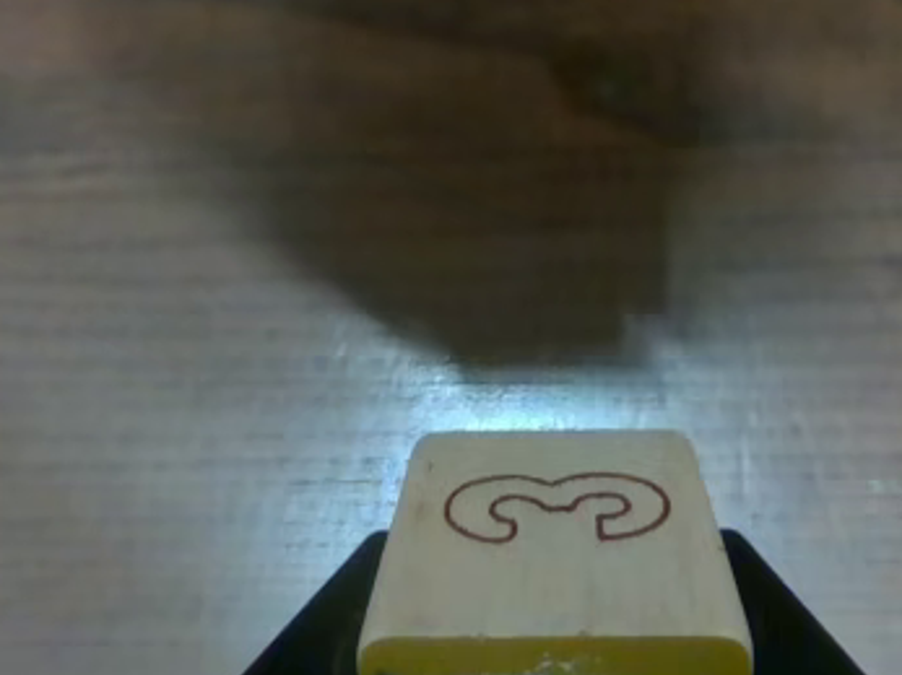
Looking at the image, how far left or right of the fingertips is the block? Tell me briefly. -> Something like 0.002 meters to the right.
